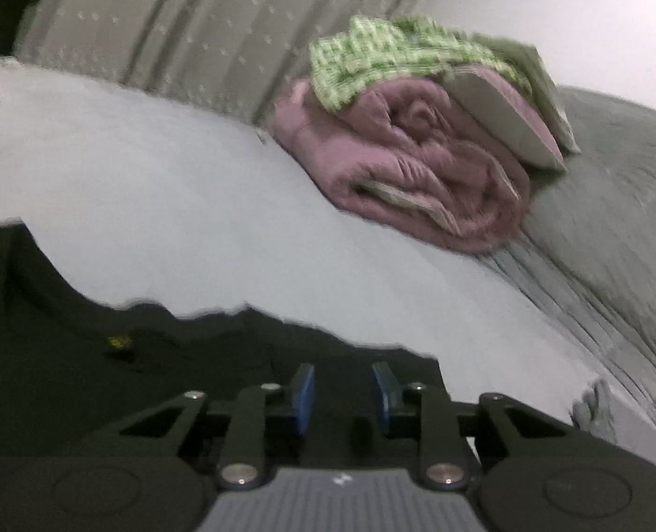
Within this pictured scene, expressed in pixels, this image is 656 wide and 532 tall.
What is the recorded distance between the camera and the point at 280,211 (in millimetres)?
430

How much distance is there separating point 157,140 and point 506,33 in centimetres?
163.3

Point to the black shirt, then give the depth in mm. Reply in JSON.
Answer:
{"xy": [63, 371], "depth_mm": 113}

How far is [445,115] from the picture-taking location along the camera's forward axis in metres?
0.614

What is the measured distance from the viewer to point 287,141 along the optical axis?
2.741 feet

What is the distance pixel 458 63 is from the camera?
58.1 centimetres

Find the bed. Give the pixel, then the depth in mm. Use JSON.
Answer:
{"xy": [166, 191], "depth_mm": 329}

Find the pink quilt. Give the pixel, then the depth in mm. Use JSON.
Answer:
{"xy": [420, 168], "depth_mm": 619}

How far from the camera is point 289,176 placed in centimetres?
62.6

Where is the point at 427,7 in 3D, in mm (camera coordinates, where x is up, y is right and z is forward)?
(1687, 615, 1750)

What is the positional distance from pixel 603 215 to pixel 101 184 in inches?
34.89

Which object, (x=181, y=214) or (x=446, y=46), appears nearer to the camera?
(x=181, y=214)

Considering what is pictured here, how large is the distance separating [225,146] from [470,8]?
1.790m

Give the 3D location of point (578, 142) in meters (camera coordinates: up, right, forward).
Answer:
(0.348, 0.669, 0.731)

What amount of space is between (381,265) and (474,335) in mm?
141

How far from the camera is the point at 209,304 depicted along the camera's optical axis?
21.0 cm

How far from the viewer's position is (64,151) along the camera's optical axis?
298 millimetres

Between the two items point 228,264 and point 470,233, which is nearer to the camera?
point 228,264

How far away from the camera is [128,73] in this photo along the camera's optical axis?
4.866ft

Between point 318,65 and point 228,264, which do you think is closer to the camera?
point 228,264
